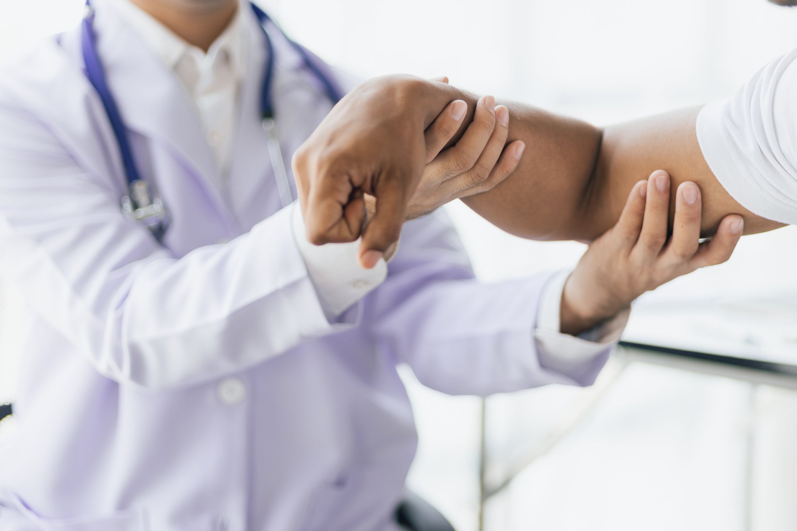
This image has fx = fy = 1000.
> Give an estimate of the overall length of the stethoscope chest piece.
6.0 centimetres
> distance from camera to the stethoscope chest piece?
103.4 centimetres
> Check whether the width of the stethoscope chest piece is under 2 centimetres.
no
